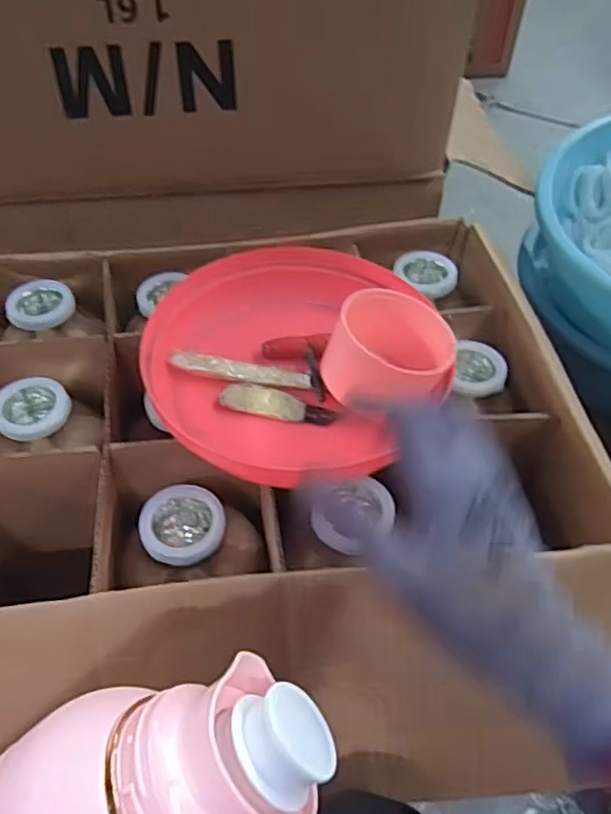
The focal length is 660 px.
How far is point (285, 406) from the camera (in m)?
0.50
